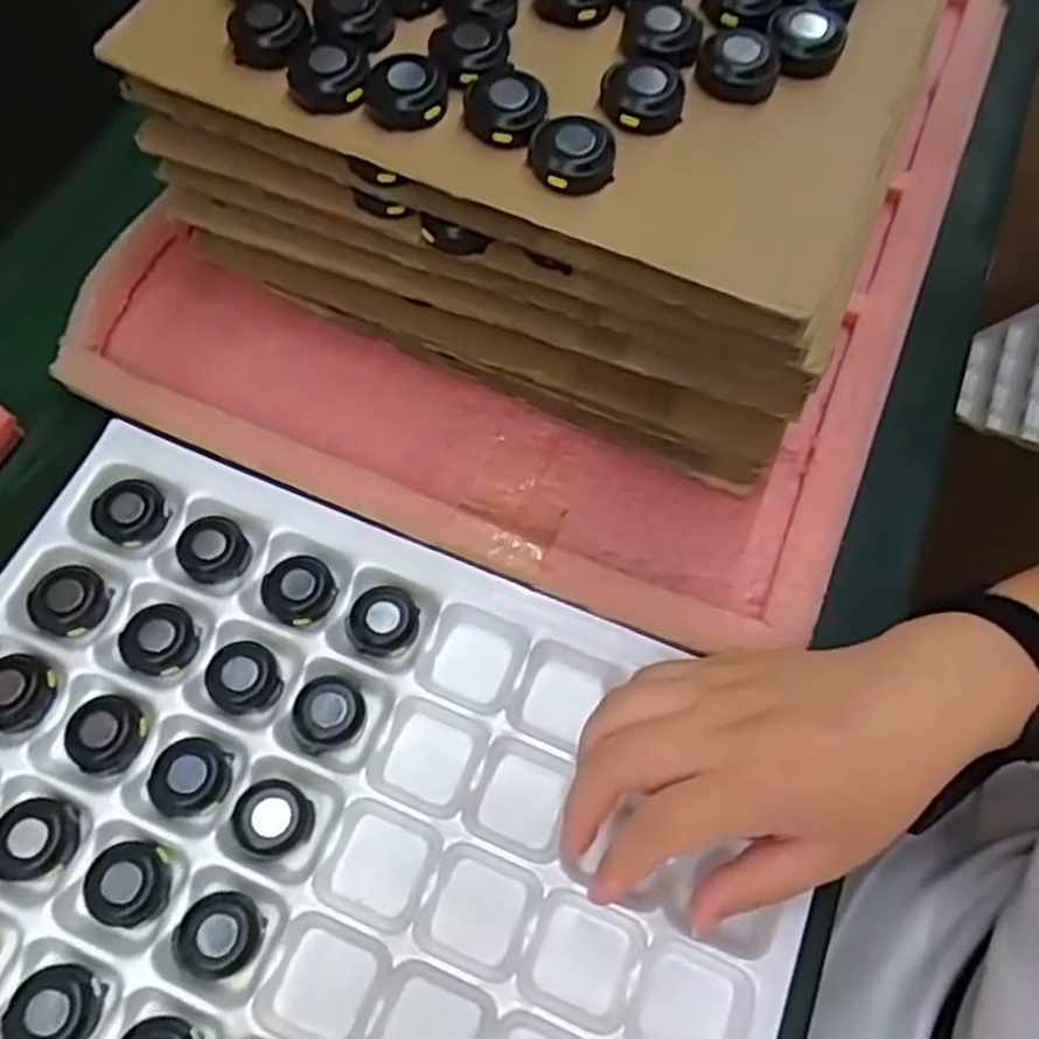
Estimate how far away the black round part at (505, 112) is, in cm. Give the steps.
Edge pixels: (463, 107), (547, 107)
Real size ≈ 3.1 cm
Size in the image = 547 - 463 = 84 px
Focal length ≈ 860 px
Depth = focal length * real size / size in the image = 860 * 3.1 / 84 = 31.7 cm
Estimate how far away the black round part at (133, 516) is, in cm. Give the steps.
Edge pixels: (91, 516), (166, 516)
Real size ≈ 3.4 cm
Size in the image = 166 - 91 = 75 px
Depth = focal length * real size / size in the image = 860 * 3.4 / 75 = 39.0 cm
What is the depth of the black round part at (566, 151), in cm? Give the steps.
Edge pixels: (528, 155), (615, 155)
Real size ≈ 3.1 cm
Size in the image = 615 - 528 = 87 px
Depth = focal length * real size / size in the image = 860 * 3.1 / 87 = 30.6 cm
